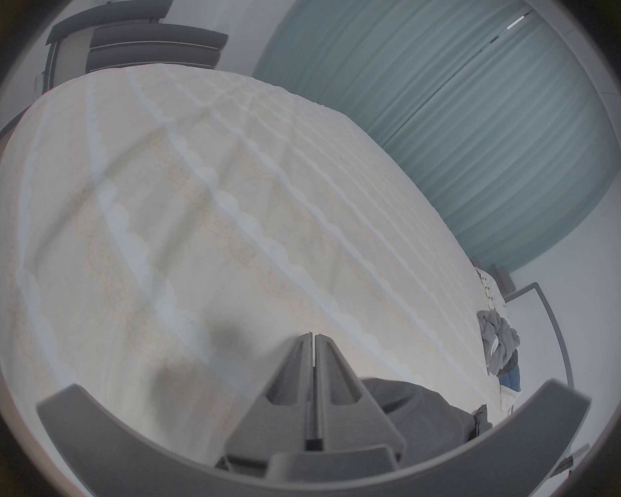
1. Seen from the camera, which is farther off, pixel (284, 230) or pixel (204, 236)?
Pixel (284, 230)
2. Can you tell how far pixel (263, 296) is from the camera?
10.6 cm
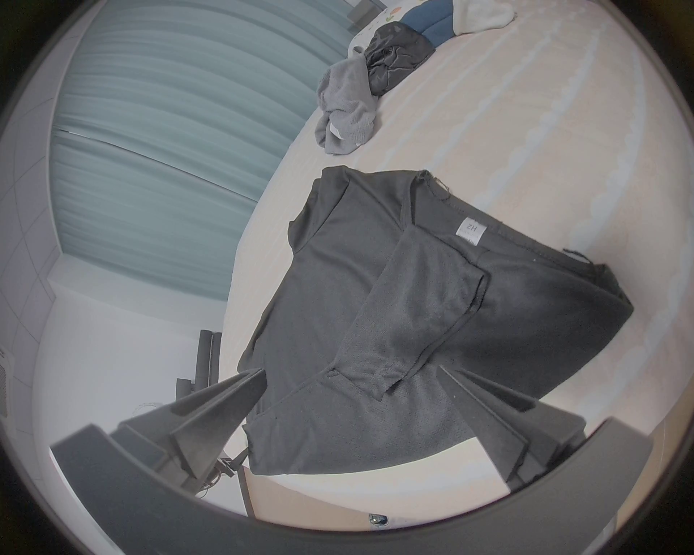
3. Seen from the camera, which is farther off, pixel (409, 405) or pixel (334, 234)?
Pixel (334, 234)
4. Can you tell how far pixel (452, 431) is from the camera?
9.6 cm
